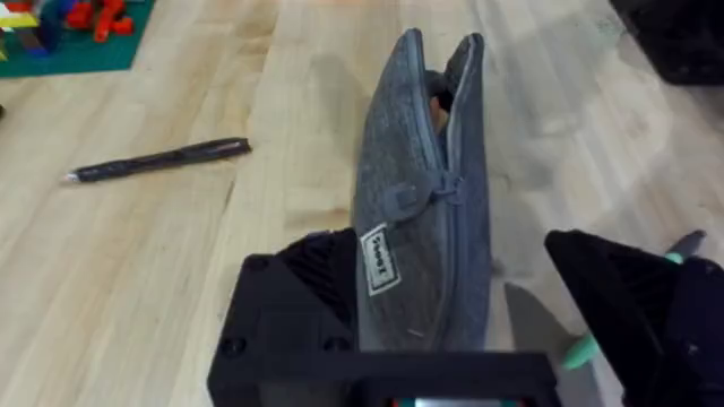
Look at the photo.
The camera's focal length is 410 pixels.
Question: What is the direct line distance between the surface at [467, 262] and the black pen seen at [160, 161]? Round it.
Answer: 0.25 metres

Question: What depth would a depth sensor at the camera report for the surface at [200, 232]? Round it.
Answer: 0.29 metres

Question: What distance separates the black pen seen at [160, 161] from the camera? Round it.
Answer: 0.32 metres

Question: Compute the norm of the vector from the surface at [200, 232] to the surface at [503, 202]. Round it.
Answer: 0.22 metres

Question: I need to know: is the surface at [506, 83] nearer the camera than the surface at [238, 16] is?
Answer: yes

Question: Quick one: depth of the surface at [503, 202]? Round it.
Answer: 0.30 metres

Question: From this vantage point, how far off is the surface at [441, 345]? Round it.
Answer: 0.20 metres

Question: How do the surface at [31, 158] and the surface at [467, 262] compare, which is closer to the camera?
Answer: the surface at [467, 262]

